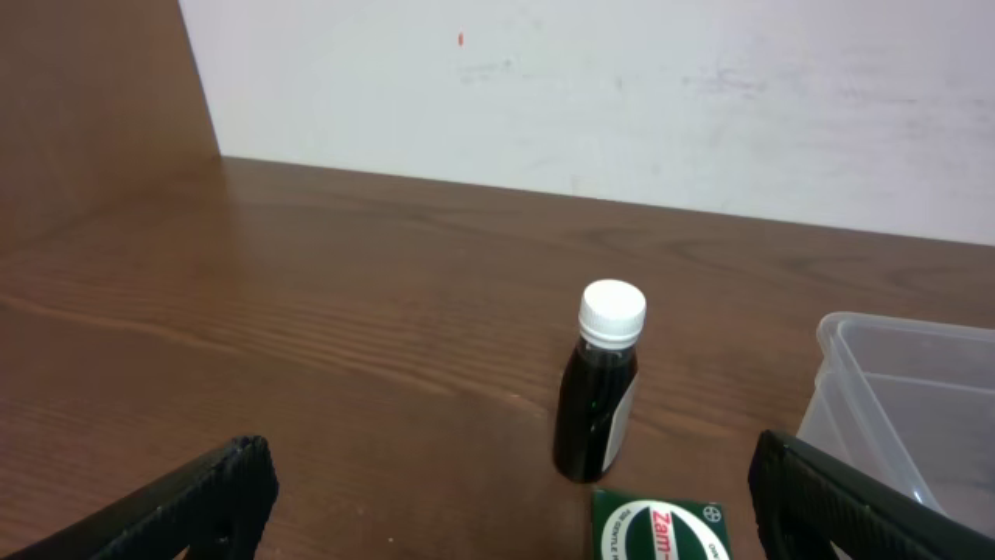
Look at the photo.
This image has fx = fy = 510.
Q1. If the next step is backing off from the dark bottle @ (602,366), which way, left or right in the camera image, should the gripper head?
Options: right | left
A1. left

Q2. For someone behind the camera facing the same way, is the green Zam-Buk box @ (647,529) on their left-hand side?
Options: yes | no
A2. no

